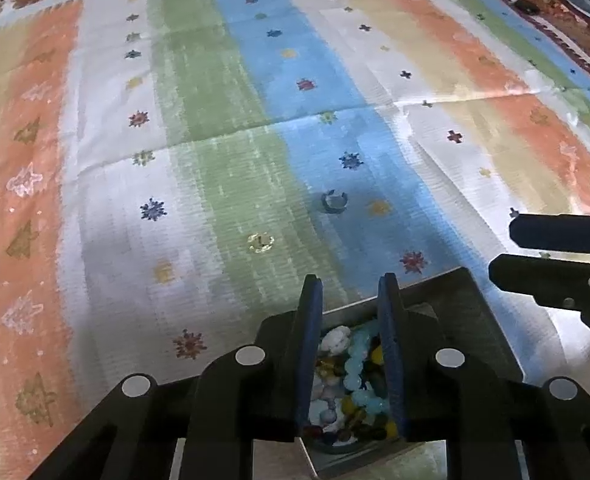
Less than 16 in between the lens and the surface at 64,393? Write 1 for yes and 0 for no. 1
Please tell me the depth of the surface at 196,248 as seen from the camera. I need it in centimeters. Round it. 29 cm
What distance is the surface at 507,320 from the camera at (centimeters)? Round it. 28 cm
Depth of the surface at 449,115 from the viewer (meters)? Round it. 0.41 m
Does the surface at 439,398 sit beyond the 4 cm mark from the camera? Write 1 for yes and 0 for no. 1
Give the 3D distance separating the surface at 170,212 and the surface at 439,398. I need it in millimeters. 277 mm
